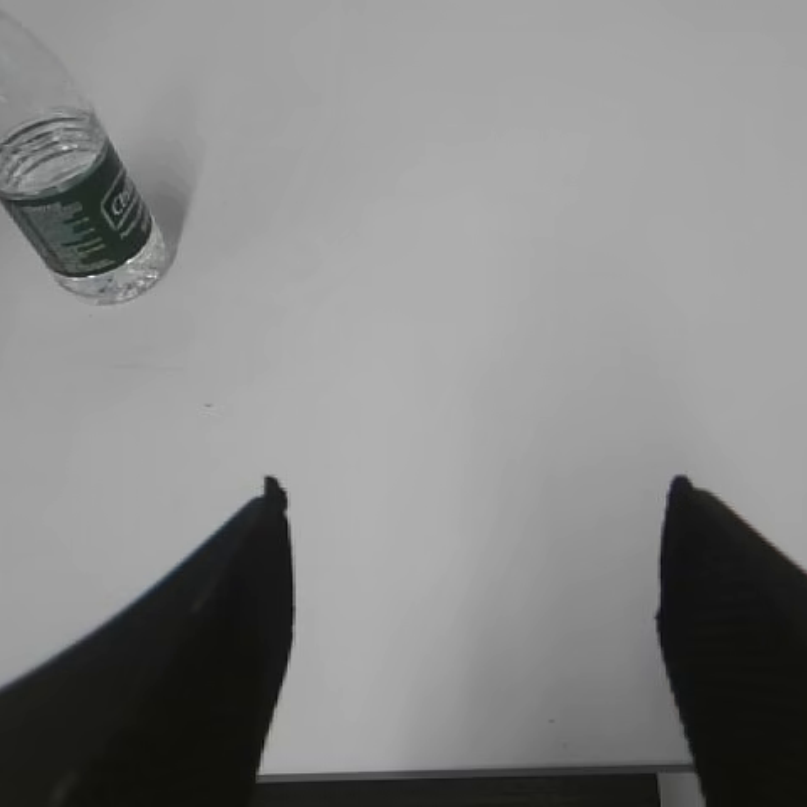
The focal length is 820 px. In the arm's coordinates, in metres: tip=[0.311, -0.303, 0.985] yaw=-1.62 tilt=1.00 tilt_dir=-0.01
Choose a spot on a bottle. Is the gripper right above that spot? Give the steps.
Bottle: pixel (68, 185)
Spot straight below the gripper: (499, 767)
Gap right in the image ≈ -0.195 m
Gap up in the image ≈ 0.246 m
Image right, in the arm's axes = (cos(yaw), sin(yaw)) = (cos(-1.62), sin(-1.62)) = (-0.049, -0.999)
Image up, in the arm's axes = (-sin(yaw), cos(yaw)) = (0.999, -0.049)
Move = gap right * image right + gap up * image up = -0.195 * (-0.049, -0.999) + 0.246 * (0.999, -0.049) = (0.255, 0.183) m
New position = tip + move = (0.311, -0.303) + (0.255, 0.183) = (0.566, -0.120) m
Length of the move = sqrt(0.255^2 + 0.183^2) = 0.314 m
Lined up (within 0.02 m)? 0.314 >= 0.02, so no
